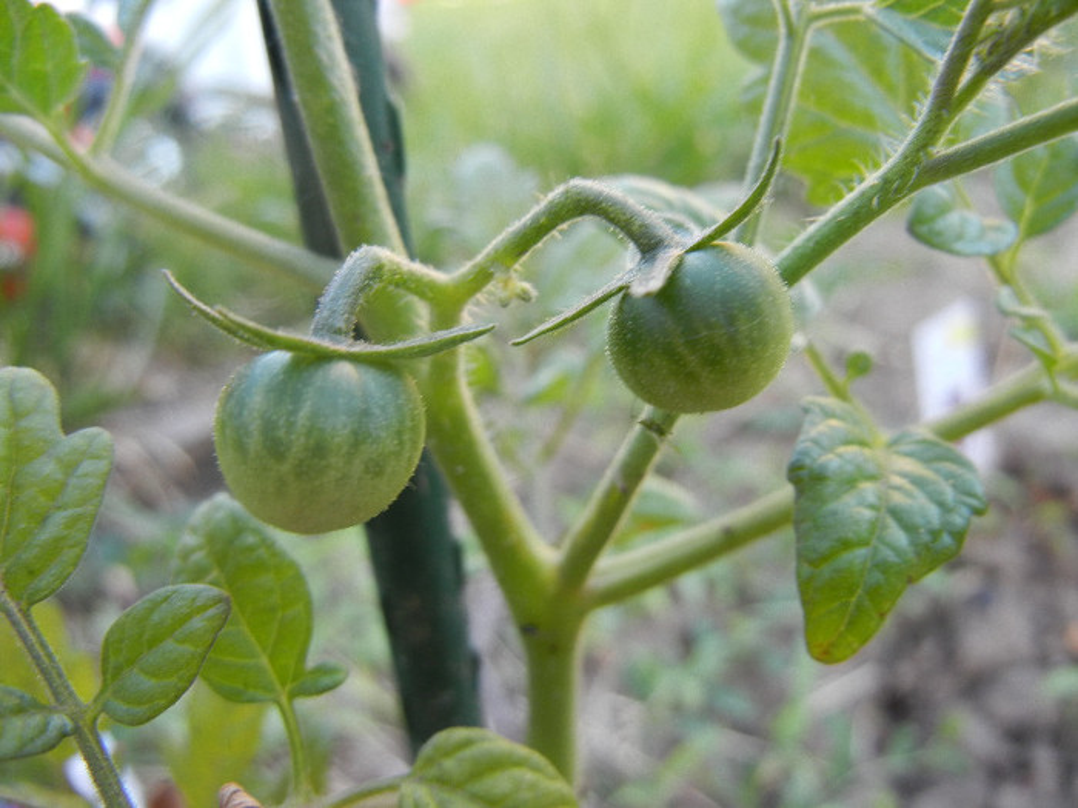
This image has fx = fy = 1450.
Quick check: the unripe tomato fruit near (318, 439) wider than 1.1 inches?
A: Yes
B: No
B
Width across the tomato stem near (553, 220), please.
0.1 inches
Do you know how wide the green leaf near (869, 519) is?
0.6 inches
